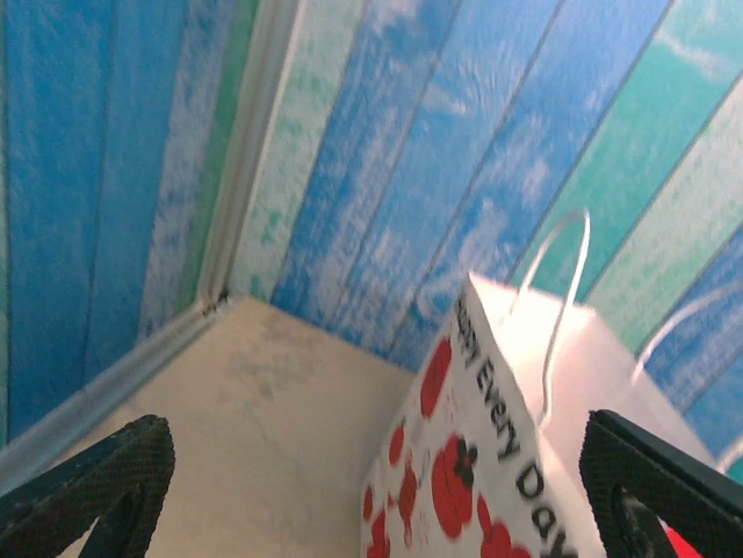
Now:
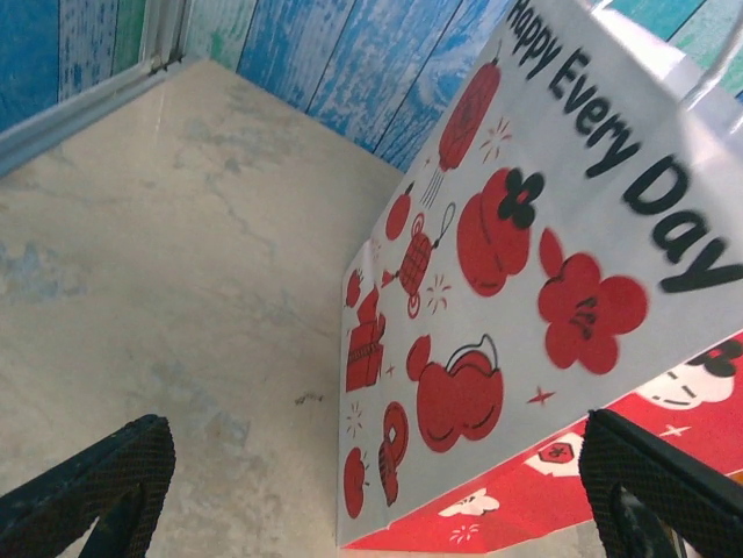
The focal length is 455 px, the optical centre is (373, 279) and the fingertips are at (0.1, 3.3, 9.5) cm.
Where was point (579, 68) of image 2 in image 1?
[489, 371]
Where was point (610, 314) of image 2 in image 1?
out of view
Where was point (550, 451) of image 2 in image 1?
out of view
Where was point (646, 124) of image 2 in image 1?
[522, 430]
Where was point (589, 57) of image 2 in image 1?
[493, 365]
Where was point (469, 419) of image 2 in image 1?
out of view
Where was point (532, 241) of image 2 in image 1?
[473, 501]
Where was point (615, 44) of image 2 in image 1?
[505, 364]
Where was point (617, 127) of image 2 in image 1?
[510, 428]
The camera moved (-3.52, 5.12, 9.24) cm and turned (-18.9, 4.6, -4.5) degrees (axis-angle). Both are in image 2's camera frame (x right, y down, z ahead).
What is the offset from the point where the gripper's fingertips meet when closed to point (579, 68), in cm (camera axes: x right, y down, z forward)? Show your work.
Match in image 1: (489, 371)
Lens distortion: small
Without the rotation = (489, 371) rotated by (18.9, -4.6, 4.5) degrees = (448, 226)
Parallax in y = 226 - 68 = 158 px
Pixels from centre = 226 - 279 = -53 px
Depth = (focal length · move down - pixels from centre · move ahead) / parallax = (455 · 5.12 - (-53) · 9.24) / 158 = (2329.6 - (-489.72)) / 158 = 2819.32 / 158 = 17.8 cm
Right of the camera ≈ 8.2 cm
Down from the camera ≈ -8.4 cm
Offset = (right, down, depth) - fingertips = (8.2, -8.4, 17.8) - (0.1, 3.3, 9.5) = (8.1, -11.7, 8.3) cm
Between the fingers? no
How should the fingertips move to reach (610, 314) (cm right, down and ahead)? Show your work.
Match in image 1: out of view, so can't triangulate
Estimated depth ≈ 14.0 cm
Right of the camera = (x - centre x) · depth / focal length = (610 - 373) · 14.0 / 455 = 7.3 cm
Down from the camera = (y - centre y) · depth / focal length = (314 - 279) · 14.0 / 455 = 1.1 cm
Offset = (right, down, depth) - fingertips = (7.3, 1.1, 14.0) - (0.1, 3.3, 9.5) = (7.2, -2.2, 4.5) cm
Between the fingers? no
